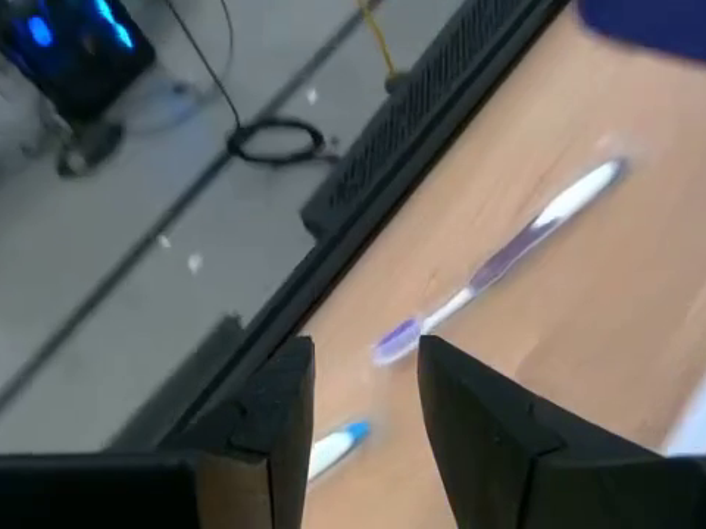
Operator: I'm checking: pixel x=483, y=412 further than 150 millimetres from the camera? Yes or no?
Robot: no
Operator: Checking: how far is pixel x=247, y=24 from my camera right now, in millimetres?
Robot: about 2021 millimetres
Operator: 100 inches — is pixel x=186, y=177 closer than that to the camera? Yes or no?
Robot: yes
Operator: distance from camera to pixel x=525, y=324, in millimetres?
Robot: about 250 millimetres
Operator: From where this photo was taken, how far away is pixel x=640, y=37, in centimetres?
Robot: about 31.9 centimetres
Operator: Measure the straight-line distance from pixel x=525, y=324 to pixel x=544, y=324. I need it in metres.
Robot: about 0.009 metres
